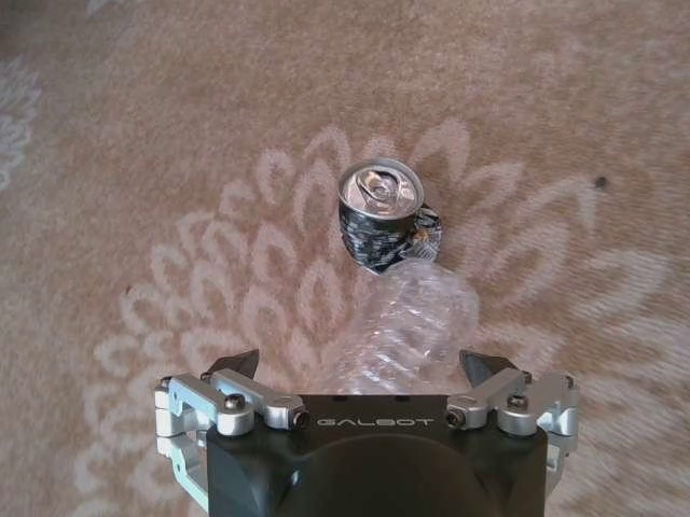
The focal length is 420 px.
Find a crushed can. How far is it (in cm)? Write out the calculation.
Position in the image: (380, 213)
Edge pixels: (339, 226), (424, 203)
Size in pixels = √((424 - 339)² + (226 - 203)²) = 88 px
Real size ≈ 5.5 cm
Distance from the camera = focal length × real size / size in pixels = 420 × 5.5 / 88 = 26.2 cm
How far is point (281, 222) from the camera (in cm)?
33.9
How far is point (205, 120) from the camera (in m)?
0.417
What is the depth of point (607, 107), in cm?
27.1
